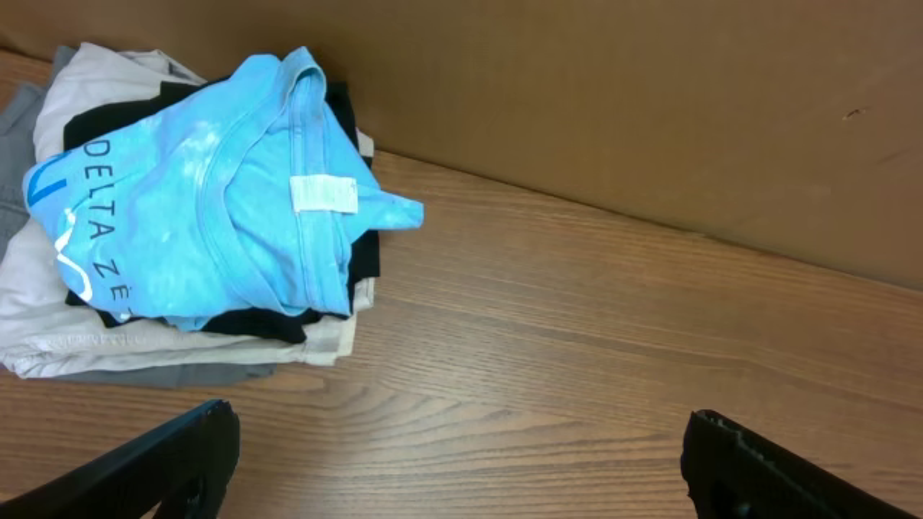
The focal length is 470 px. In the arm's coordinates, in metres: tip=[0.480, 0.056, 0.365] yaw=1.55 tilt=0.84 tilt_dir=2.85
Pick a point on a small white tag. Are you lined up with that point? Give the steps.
Small white tag: at (322, 192)
Going straight down, the gripper lands at: (343, 428)
Gap right in the image ≈ -0.039 m
Gap up in the image ≈ 0.158 m
Image right, in the arm's axes = (cos(yaw), sin(yaw)) = (cos(1.55), sin(1.55)) = (0.021, 1.000)
Image up, in the arm's axes = (-sin(yaw), cos(yaw)) = (-1.000, 0.021)
Move = gap right × image right + gap up × image up = -0.039 × (0.021, 1.000) + 0.158 × (-1.000, 0.021) = (-0.159, -0.036) m
Goal = tip + move = (0.480, 0.056) + (-0.159, -0.036) = (0.321, 0.020) m
Distance to move = √((-0.159)² + (-0.036)²) = 0.163 m
Lined up (within 0.02 m)? 0.163 ≥ 0.02, so no
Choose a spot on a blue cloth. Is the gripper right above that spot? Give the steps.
Blue cloth: at (188, 244)
Going straight down, the gripper lands at: (343, 428)
Gap right in the image ≈ -0.118 m
Gap up in the image ≈ 0.110 m
Image right, in the arm's axes = (cos(yaw), sin(yaw)) = (cos(1.55), sin(1.55)) = (0.021, 1.000)
Image up, in the arm's axes = (-sin(yaw), cos(yaw)) = (-1.000, 0.021)
Move = gap right × image right + gap up × image up = -0.118 × (0.021, 1.000) + 0.110 × (-1.000, 0.021) = (-0.112, -0.116) m
Goal = tip + move = (0.480, 0.056) + (-0.112, -0.116) = (0.368, -0.060) m
Distance to move = √((-0.112)² + (-0.116)²) = 0.161 m
Lined up (within 0.02 m)? 0.161 ≥ 0.02, so no
